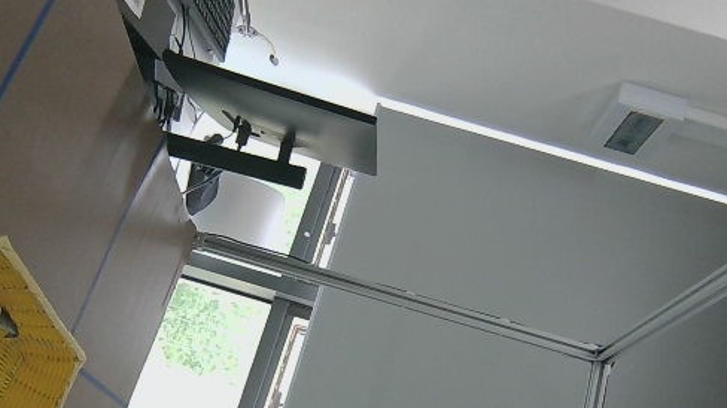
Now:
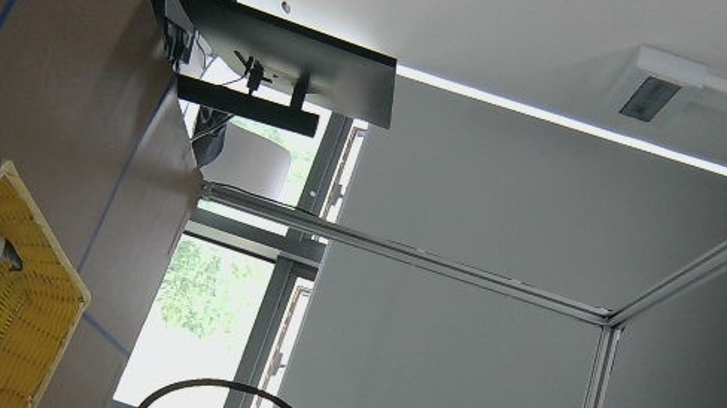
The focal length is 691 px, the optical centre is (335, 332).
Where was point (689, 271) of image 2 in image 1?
[673, 309]
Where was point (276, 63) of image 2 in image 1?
[263, 121]
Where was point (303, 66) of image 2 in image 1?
[288, 123]
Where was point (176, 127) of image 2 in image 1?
[168, 184]
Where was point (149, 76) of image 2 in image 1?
[140, 139]
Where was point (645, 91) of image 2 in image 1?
[629, 125]
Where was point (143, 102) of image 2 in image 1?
[135, 164]
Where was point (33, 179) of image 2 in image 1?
[28, 246]
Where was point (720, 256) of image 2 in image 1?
[702, 294]
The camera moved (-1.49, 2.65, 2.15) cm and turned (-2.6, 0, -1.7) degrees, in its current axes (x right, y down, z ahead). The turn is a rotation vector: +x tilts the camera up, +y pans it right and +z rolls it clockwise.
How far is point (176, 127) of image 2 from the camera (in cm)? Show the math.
Same point in image 1: (168, 184)
Lens distortion: small
Corrected for the turn = (168, 184) rotated by (2.6, 0, 1.7) degrees = (171, 146)
Shift in y = 146 - 127 = 19 px
Pixels from centre = 146 - 332 = -186 px
Depth = (focal length * move down - pixels from centre * move ahead) / shift = (691 * 2.65 - (-186) * 2.15) / 19 = (1831.15 - (-399.9)) / 19 = 2231.05 / 19 = 117.4 cm
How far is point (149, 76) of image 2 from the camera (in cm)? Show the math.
Same point in image 1: (140, 139)
Lens distortion: small
Corrected for the turn = (140, 139) rotated by (2.6, 0, 1.7) degrees = (144, 99)
Shift in y = 99 - 76 = 23 px
Pixels from centre = 99 - 332 = -233 px
Depth = (focal length * move down - pixels from centre * move ahead) / shift = (691 * 2.65 - (-233) * 2.15) / 23 = (1831.15 - (-500.95)) / 23 = 2332.1 / 23 = 101.4 cm
